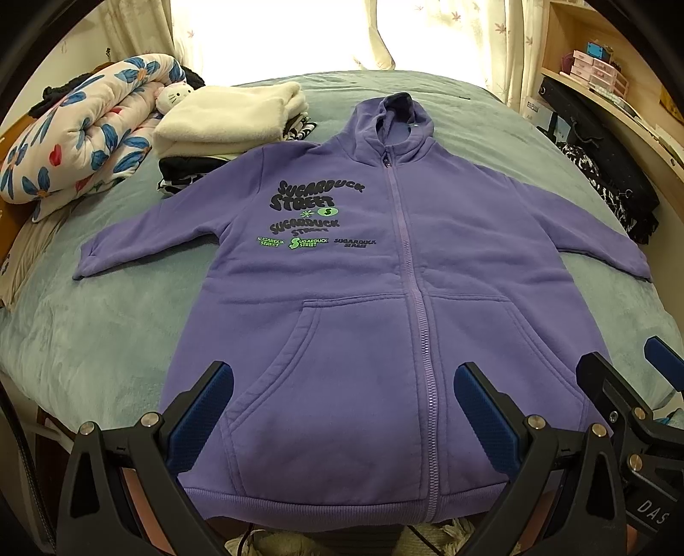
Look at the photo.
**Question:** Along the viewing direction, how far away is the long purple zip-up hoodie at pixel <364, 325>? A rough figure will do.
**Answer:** About 0.25m

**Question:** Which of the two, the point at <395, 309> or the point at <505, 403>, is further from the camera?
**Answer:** The point at <395, 309>

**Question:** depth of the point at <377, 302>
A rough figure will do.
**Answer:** About 0.26m

